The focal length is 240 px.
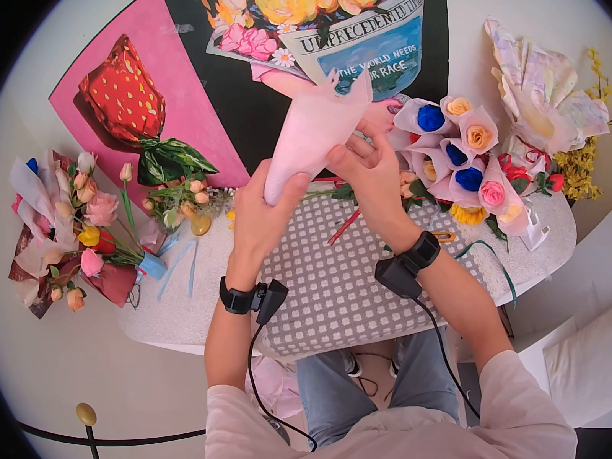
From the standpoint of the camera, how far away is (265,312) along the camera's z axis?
328mm

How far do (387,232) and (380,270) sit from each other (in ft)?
0.16

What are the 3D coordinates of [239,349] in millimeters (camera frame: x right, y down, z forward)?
(-102, 174, 306)

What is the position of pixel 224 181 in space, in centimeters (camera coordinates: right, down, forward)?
(-21.1, -12.5, 57.4)

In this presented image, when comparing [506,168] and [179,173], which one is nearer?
[506,168]

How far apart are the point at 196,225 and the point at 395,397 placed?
0.71 meters

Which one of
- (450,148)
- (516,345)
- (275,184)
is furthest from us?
(516,345)

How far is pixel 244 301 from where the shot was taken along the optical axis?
300mm

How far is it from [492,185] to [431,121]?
16.3 cm

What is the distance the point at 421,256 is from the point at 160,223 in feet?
2.07

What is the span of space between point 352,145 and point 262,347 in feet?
1.19

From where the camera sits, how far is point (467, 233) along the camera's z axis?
0.38 meters

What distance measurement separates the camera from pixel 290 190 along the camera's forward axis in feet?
0.85

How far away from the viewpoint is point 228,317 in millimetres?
302

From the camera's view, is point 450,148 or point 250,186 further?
point 450,148

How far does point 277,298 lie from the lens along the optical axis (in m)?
0.32

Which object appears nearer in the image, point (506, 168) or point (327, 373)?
point (506, 168)

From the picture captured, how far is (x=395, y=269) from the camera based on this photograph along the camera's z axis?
0.897ft

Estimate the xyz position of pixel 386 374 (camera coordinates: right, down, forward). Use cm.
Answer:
(36.0, 66.9, 89.2)

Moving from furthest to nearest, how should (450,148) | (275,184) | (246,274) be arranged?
(450,148)
(246,274)
(275,184)

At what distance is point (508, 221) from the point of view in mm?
334

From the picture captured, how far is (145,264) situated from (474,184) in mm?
735

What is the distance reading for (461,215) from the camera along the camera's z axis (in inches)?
15.52
